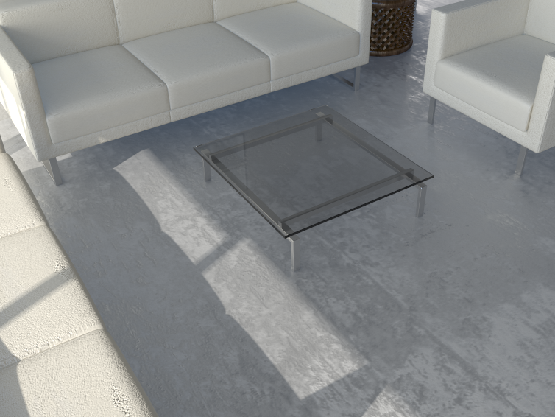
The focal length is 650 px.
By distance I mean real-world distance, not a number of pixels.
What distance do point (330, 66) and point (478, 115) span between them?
2.86 ft

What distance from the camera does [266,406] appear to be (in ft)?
6.65

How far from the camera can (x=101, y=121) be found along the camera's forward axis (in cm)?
297

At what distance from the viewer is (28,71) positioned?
8.86 feet

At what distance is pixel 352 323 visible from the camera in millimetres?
2300

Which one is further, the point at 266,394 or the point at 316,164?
the point at 316,164

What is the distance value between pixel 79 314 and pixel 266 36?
6.86 ft

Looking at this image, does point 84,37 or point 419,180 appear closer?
point 419,180

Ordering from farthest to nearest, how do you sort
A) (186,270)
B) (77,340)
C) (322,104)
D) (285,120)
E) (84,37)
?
1. (322,104)
2. (84,37)
3. (285,120)
4. (186,270)
5. (77,340)

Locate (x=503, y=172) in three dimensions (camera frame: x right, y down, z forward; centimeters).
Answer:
(105, -17, 305)

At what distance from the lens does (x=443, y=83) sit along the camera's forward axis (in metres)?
3.21

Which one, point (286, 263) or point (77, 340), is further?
point (286, 263)

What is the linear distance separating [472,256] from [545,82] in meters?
0.80

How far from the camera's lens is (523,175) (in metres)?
3.02

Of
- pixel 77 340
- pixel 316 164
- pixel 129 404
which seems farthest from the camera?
pixel 316 164

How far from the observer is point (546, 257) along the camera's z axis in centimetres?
256

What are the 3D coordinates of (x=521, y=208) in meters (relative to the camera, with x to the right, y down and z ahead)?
(1.05, 0.00, 2.82)

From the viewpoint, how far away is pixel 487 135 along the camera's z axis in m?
3.33

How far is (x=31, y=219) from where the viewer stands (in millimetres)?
2218

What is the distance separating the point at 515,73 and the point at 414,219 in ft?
2.90

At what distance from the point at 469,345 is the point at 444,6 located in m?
1.72

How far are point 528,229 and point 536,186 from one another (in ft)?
1.10

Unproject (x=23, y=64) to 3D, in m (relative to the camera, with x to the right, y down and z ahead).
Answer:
(-1.06, -0.60, 2.73)
